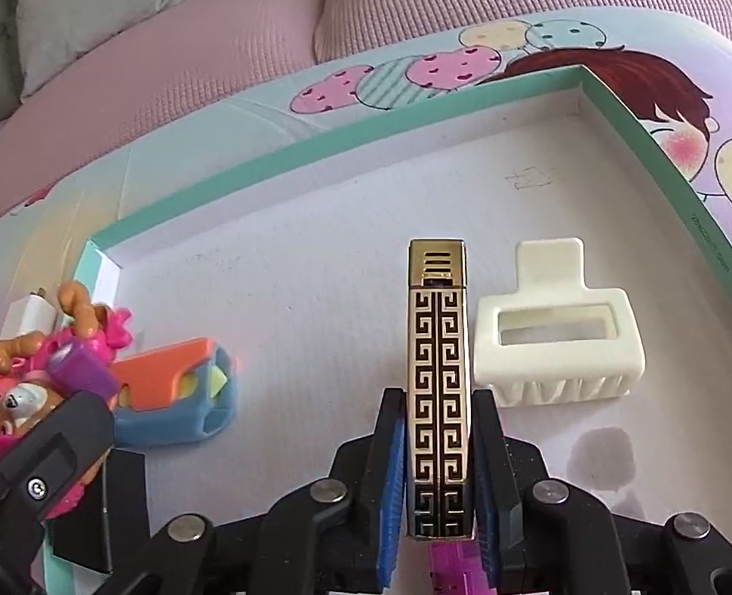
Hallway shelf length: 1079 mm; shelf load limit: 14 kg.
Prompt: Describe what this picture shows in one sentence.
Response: A robotic gripper holds a patterned metallic lighter over a shallow tray that also contains a claw hair clip and some colourful toys.

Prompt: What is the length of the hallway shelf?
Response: The hallway shelf is 1079 mm long.

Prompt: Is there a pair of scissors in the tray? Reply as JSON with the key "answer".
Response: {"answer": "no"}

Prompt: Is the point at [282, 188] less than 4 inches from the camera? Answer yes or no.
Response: No.

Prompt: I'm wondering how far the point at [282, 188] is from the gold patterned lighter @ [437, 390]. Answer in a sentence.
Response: That's roughly 6.3 inches.

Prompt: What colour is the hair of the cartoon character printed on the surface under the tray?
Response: Reddish brown

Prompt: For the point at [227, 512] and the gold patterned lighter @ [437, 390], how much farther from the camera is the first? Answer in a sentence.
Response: That's about 2.1 inches.

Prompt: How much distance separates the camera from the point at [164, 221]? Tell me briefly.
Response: Roughly 9.5 inches.

